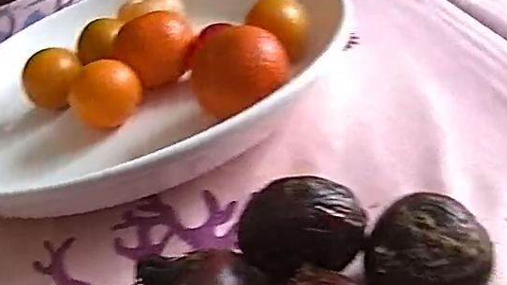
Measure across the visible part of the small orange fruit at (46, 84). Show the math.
Physical size ≈ 3.6 cm
Edge pixels: (38, 106), (60, 48)
Size in pixels = sqrt((60 - 38)^2 + (106 - 48)^2) = 62 px
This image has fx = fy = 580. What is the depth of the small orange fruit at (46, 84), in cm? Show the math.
Depth = focal length * physical size / size in pixels = 580 * 3.6 / 62 = 33.7 cm
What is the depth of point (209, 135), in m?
0.215
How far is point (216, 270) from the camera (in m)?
0.168
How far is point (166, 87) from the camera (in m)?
0.320
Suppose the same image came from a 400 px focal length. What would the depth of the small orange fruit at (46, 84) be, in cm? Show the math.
Depth = focal length * physical size / size in pixels = 400 * 3.6 / 62 = 23.2 cm
